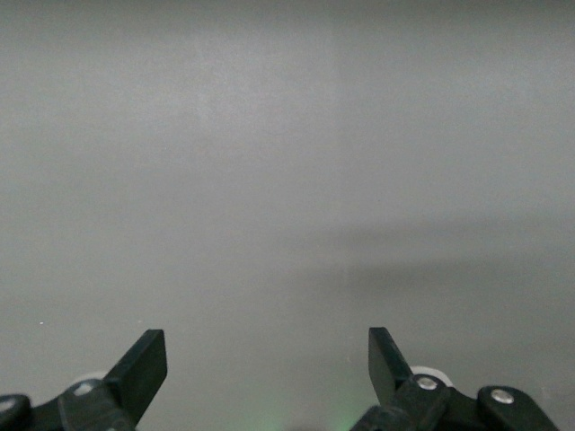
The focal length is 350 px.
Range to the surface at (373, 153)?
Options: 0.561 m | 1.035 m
0.561 m

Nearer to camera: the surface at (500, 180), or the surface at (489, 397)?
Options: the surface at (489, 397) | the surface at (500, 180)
the surface at (489, 397)

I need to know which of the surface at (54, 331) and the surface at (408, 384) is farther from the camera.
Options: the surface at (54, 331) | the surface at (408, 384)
the surface at (54, 331)

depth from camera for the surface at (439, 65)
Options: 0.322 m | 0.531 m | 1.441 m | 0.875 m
0.531 m

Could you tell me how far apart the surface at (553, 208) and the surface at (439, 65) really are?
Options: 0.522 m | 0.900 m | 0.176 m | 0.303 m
0.303 m

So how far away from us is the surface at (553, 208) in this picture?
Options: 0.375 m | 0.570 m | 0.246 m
0.570 m

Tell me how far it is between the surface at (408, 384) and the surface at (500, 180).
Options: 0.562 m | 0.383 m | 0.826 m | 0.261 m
0.562 m

